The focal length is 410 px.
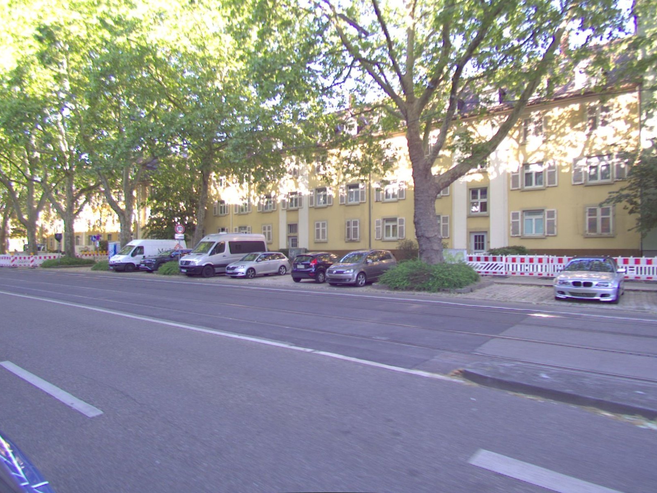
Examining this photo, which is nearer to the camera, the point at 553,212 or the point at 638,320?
the point at 638,320

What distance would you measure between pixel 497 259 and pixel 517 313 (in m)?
12.3

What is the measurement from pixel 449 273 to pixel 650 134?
1545 cm

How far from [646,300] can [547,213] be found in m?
13.5

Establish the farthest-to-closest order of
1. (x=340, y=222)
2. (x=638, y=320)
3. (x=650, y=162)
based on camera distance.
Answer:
(x=340, y=222) > (x=650, y=162) > (x=638, y=320)

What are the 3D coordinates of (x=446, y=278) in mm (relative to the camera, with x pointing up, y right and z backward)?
(-1160, 4385, -15202)

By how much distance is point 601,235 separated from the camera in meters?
23.2

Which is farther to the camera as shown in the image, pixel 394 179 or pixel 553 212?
pixel 394 179

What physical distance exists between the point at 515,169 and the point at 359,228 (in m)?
12.3

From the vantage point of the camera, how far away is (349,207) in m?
33.9

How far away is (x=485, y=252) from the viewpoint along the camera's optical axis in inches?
978

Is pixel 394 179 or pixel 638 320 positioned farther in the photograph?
pixel 394 179

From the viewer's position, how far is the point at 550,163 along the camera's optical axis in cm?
2479

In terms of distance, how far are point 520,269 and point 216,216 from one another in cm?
3199

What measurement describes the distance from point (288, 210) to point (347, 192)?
642 centimetres

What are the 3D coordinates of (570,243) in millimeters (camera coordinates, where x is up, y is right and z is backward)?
(179, 14336, -24169)

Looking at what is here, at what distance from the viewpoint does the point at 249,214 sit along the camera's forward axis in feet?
136

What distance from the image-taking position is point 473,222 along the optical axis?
2756 centimetres

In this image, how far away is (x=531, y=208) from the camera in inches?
1003

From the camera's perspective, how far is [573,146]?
2418 cm

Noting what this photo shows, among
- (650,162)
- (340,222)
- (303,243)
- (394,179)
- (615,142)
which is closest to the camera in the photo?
(650,162)

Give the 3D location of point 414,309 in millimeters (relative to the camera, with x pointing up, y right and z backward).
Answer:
(-1474, 2058, -9823)

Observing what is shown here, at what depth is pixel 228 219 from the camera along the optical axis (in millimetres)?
43291
